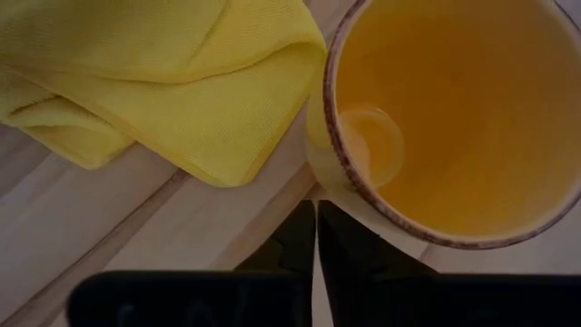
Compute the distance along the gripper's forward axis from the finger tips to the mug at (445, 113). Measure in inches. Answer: 1.9 inches
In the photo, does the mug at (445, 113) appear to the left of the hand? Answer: No
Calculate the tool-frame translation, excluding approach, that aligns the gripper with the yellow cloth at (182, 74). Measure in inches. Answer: Left 2.8 inches; up 1.9 inches
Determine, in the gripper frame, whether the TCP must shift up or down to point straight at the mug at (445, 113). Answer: Up
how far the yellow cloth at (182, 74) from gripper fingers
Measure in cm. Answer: 11.5 centimetres
